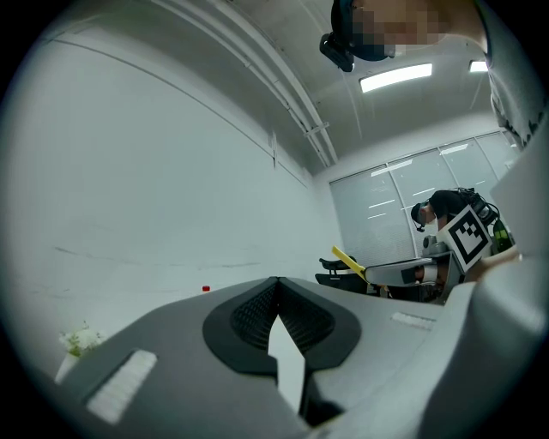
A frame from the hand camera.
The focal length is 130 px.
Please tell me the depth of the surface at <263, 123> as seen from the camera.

About 1.423 meters.

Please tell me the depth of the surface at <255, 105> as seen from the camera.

About 1.351 meters.

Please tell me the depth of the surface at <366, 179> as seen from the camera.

About 1.857 meters.

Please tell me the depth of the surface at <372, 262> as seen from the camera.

About 1.588 meters.

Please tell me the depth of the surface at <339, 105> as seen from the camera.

About 1.820 meters.

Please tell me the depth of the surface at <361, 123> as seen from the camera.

About 1.985 meters.

